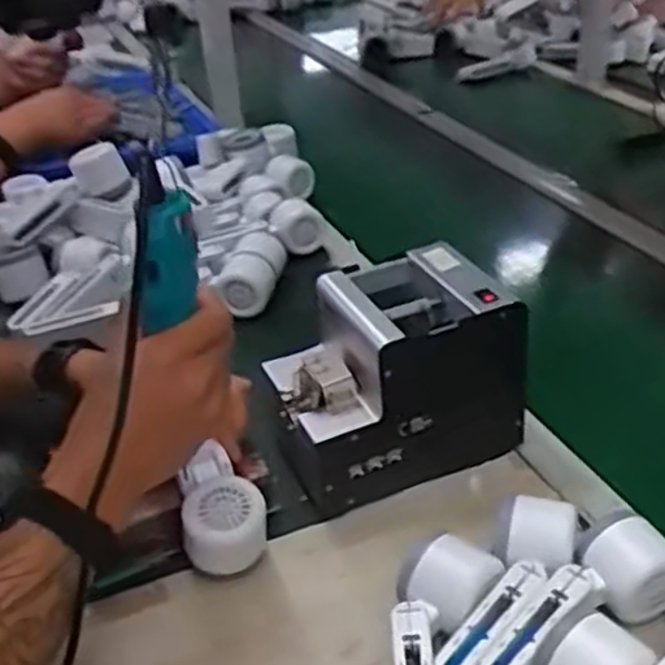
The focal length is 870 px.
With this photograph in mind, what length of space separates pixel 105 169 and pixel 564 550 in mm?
665

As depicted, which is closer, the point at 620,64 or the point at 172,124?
the point at 172,124

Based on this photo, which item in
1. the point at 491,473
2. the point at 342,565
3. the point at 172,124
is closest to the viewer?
the point at 342,565

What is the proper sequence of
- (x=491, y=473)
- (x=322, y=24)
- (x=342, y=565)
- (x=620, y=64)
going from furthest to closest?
(x=322, y=24) > (x=620, y=64) > (x=491, y=473) > (x=342, y=565)

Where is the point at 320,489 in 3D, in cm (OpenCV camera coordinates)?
(-0.9, 11.7, 64.6)

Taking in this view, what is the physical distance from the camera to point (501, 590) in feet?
1.78

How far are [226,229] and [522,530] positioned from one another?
53.5 cm

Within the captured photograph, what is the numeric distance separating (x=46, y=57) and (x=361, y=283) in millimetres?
735

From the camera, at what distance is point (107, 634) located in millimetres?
579

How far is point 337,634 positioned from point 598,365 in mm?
860

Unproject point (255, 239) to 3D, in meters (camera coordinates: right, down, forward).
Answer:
(-0.082, -0.099, 0.950)

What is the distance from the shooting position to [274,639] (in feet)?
1.84

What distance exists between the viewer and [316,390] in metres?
0.65

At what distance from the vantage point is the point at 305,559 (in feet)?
2.05

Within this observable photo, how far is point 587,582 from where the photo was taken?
539mm

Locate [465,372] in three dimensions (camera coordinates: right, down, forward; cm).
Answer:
(10.0, 3.0, 65.1)

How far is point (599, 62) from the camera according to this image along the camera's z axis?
1.60m

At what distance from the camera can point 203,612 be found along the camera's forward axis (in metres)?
0.59

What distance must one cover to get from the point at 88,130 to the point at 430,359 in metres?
0.75

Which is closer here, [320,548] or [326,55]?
[320,548]

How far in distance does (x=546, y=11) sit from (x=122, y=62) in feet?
2.60

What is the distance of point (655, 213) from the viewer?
1222 millimetres
